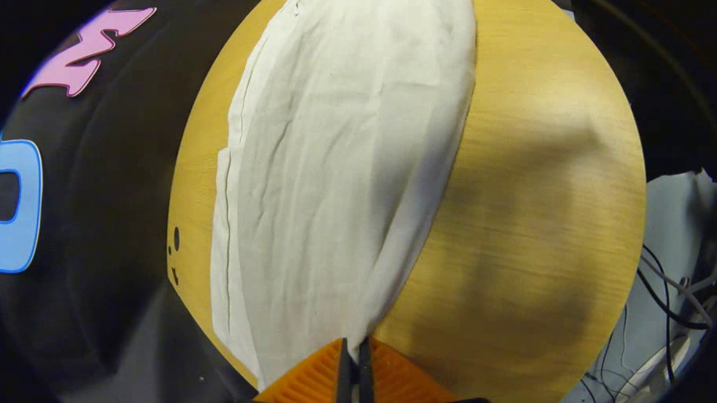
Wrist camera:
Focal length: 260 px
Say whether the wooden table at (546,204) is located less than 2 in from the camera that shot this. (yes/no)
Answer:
no
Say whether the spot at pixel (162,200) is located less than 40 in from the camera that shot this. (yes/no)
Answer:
yes
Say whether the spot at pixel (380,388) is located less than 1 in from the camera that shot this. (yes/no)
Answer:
no
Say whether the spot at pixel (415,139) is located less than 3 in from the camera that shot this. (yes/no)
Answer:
no
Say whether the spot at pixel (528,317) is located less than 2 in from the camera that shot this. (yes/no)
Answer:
no
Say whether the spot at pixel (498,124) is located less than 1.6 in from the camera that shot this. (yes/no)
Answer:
no
